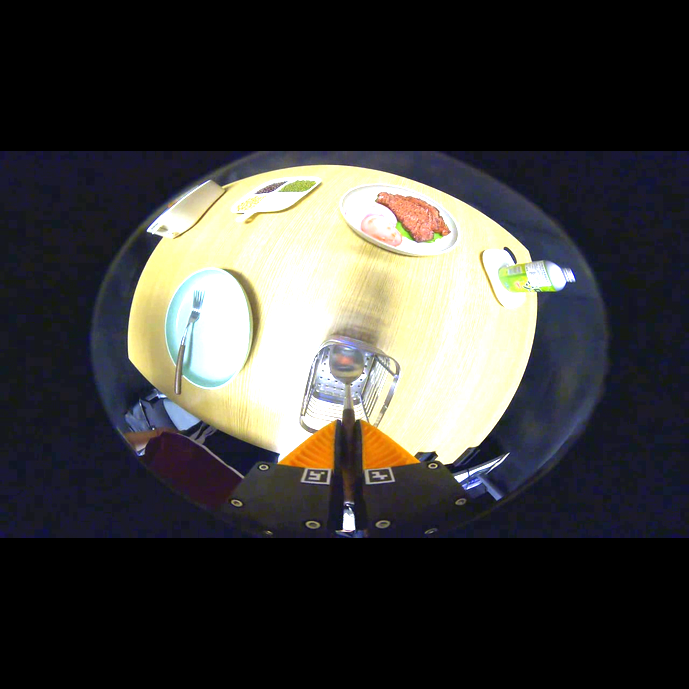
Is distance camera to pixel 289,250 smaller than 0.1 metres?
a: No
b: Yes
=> a
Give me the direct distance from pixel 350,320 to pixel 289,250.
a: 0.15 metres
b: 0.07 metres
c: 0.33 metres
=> a
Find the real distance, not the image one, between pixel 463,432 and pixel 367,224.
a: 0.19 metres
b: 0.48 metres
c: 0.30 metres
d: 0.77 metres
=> b
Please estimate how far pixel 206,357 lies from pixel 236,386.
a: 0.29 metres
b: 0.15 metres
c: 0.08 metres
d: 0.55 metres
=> c
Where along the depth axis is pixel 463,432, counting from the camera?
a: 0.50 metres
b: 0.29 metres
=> b
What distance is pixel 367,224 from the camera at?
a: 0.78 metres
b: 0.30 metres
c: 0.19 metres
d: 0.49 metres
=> c
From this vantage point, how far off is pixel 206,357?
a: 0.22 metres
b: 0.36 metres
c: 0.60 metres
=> a
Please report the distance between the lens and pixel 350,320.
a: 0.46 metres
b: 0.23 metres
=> b
